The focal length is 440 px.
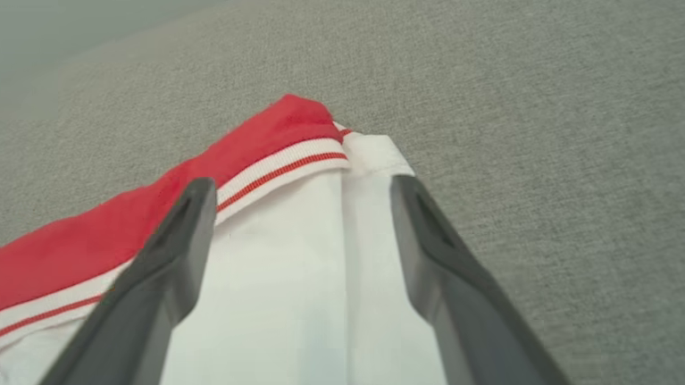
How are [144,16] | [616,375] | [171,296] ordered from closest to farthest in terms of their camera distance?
[171,296]
[616,375]
[144,16]

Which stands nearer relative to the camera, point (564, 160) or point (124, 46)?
point (564, 160)

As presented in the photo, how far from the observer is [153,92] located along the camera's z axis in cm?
28.8

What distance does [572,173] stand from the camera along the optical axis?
16.9 centimetres

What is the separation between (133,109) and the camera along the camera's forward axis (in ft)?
0.923

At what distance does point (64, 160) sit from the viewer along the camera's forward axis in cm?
26.7

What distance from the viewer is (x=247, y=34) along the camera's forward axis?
30.7 cm

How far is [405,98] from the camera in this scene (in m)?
0.213

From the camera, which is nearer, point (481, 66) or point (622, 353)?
point (622, 353)

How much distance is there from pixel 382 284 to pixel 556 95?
11.3 cm

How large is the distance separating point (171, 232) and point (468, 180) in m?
0.124

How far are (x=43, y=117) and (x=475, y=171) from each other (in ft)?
1.082

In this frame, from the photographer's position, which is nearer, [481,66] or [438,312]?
[438,312]

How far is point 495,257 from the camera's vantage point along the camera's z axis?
158 millimetres

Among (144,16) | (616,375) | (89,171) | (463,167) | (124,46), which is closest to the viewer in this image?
(616,375)

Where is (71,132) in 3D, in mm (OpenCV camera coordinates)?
(-190, -41, 287)

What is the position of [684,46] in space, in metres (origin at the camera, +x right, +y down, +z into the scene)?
(0.141, -0.061, 0.192)

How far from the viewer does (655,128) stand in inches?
6.76

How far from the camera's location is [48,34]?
27.53 inches

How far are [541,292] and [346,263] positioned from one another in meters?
0.061

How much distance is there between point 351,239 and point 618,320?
0.081 metres

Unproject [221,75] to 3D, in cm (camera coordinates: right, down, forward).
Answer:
(-7.8, -7.6, 27.5)

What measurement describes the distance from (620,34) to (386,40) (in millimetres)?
109
